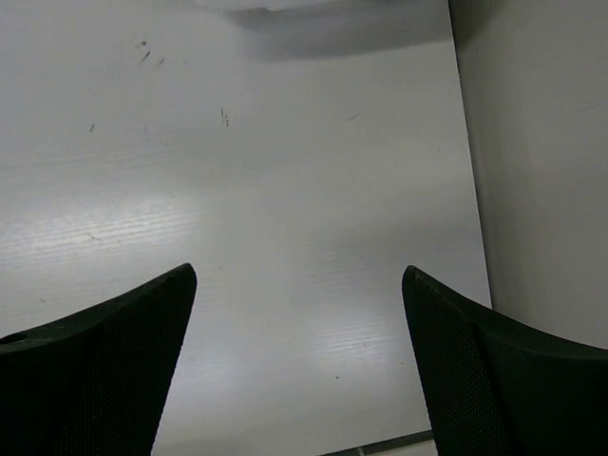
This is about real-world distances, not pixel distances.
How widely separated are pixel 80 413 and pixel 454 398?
0.086m

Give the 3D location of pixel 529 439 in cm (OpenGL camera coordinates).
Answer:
(3.9, -3.8, -6.6)

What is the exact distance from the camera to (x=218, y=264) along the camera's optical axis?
0.345 m

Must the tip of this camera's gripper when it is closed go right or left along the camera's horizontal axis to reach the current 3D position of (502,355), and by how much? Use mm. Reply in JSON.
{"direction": "right", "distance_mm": 42}

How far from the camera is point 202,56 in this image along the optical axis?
33.8 centimetres

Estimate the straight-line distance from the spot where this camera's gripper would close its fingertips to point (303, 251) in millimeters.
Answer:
204

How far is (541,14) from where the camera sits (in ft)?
0.954

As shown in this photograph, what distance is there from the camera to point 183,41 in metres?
0.336

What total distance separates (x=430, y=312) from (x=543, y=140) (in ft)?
0.897

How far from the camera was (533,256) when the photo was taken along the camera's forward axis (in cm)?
35.1

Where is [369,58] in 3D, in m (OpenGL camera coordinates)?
(0.054, 0.160, -0.355)

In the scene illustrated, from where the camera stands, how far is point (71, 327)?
0.276 ft

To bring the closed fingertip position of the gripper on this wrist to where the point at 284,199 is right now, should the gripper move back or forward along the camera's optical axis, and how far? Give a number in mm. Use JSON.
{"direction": "forward", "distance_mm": 201}

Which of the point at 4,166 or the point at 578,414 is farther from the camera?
the point at 4,166

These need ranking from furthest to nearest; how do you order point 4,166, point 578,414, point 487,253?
point 487,253 > point 4,166 > point 578,414

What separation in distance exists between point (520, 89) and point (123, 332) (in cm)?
36.0

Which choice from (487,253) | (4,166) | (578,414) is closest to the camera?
(578,414)

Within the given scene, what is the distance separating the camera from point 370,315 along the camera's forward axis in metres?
0.362

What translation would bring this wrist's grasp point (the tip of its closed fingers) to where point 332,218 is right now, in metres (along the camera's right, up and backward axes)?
(0.025, 0.025, -0.206)

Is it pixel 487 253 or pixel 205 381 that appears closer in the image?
pixel 205 381

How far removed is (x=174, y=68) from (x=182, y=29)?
0.036 meters

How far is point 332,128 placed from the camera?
13.89 inches

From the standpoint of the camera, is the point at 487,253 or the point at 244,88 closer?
the point at 244,88

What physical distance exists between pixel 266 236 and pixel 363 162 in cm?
11.5

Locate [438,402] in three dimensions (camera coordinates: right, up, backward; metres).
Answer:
(0.036, -0.051, -0.106)

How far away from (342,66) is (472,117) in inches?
5.78

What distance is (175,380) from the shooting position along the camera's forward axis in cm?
34.4
